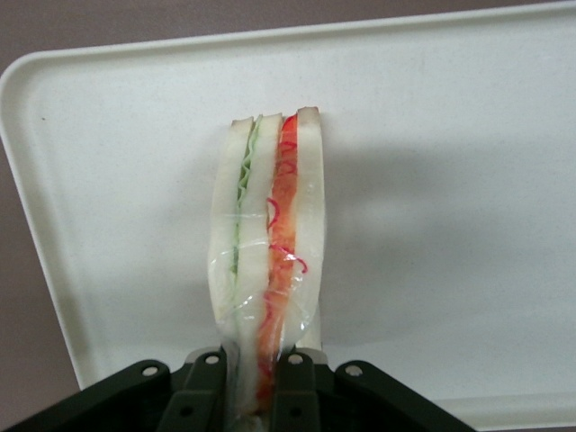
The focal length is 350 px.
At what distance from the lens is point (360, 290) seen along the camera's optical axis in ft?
0.74

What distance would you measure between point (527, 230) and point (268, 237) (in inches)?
6.70

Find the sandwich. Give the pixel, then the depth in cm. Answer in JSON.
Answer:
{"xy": [268, 244], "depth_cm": 14.6}

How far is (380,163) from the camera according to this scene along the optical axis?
0.20m

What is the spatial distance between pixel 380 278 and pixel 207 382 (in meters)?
0.14

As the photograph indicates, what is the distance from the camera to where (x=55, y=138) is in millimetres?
200

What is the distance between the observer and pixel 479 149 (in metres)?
0.20

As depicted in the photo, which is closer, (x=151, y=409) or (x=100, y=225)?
(x=151, y=409)

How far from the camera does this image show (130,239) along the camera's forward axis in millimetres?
218

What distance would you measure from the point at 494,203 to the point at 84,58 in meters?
0.25

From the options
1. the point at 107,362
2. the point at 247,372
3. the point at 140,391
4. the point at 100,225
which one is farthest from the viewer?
the point at 107,362

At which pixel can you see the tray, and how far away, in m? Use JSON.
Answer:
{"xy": [450, 161], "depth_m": 0.203}

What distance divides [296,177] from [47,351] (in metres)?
0.22

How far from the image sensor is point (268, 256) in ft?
0.47

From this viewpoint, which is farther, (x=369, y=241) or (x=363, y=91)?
(x=369, y=241)

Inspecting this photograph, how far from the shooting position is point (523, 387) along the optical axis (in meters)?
0.25

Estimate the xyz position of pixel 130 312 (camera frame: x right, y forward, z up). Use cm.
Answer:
(-10.7, 23.3, -6.2)

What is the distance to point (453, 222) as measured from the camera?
213 mm

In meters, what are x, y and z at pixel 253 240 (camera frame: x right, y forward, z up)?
(-0.016, 0.147, -0.008)
